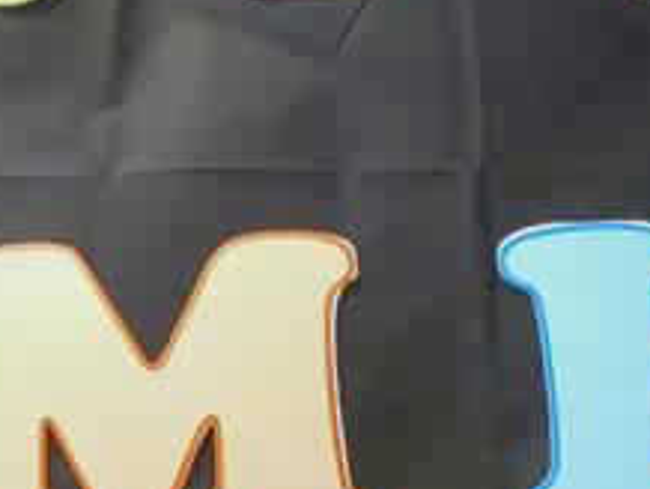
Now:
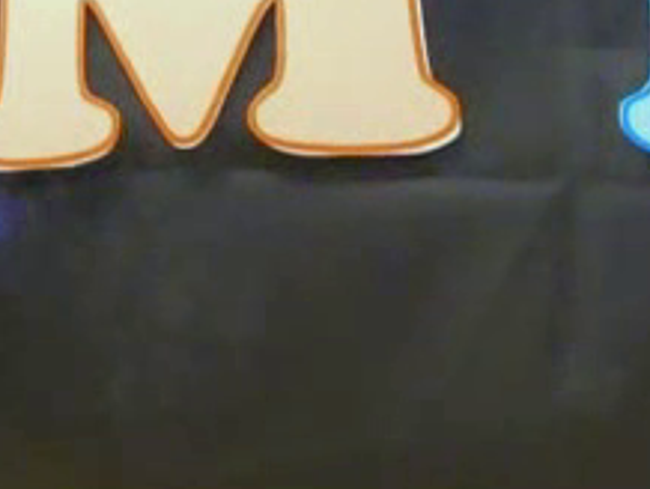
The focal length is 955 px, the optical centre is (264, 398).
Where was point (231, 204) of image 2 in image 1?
out of view
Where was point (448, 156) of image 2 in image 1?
out of view
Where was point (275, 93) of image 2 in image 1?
out of view
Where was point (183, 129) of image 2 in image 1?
out of view
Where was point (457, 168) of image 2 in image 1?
out of view
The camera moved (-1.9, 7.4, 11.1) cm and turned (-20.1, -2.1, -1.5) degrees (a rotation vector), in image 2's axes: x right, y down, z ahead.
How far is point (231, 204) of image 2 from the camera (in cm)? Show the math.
In image 1: out of view, so can't triangulate
Depth by eye ≈ 69.3 cm
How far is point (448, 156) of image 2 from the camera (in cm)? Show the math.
In image 1: out of view, so can't triangulate
Depth by eye ≈ 66.8 cm
